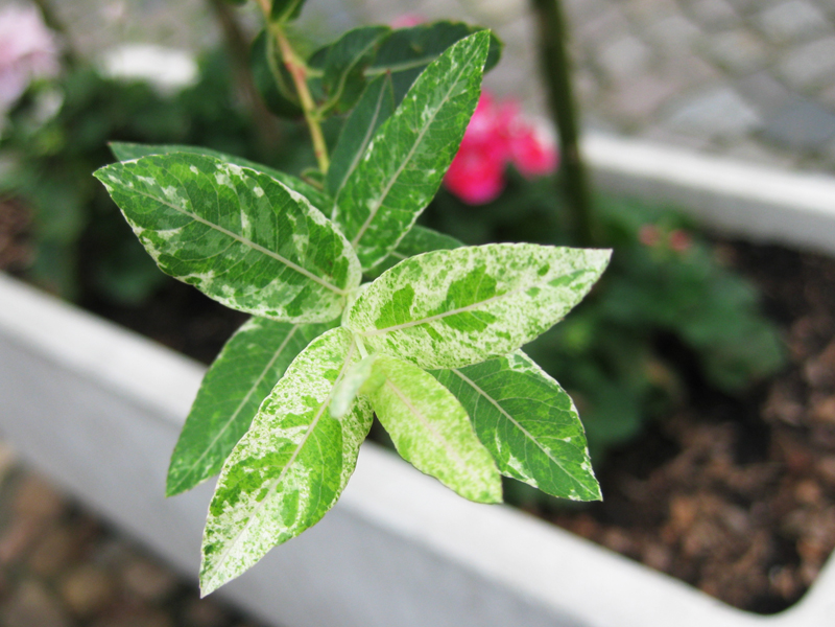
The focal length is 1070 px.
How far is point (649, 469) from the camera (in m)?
0.596
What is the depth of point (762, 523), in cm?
55.1
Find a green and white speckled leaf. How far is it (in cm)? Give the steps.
Position in the image: (236, 234)
Endpoints: (100, 169), (349, 291)
Size in pixels = √((349 − 100)² + (291 − 169)²) = 277 px
Physical size ≈ 4.8 cm
Distance from the camera = focal length × physical size ÷ size in pixels = 1070 × 4.8 ÷ 277 = 18.5 cm
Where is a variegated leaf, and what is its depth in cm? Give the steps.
Position in the image: (286, 462)
Endpoints: (207, 594), (353, 341)
Size in pixels = √((353 − 207)² + (594 − 341)²) = 292 px
Physical size ≈ 4.8 cm
Distance from the camera = focal length × physical size ÷ size in pixels = 1070 × 4.8 ÷ 292 = 17.6 cm
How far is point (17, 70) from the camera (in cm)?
64.8
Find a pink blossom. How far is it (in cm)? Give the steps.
Position in the image: (497, 152)
Endpoints: (451, 191), (529, 123)
Size in pixels = √((529 − 451)² + (191 − 123)²) = 103 px
Physical size ≈ 5.9 cm
Distance from the camera = focal length × physical size ÷ size in pixels = 1070 × 5.9 ÷ 103 = 61.3 cm
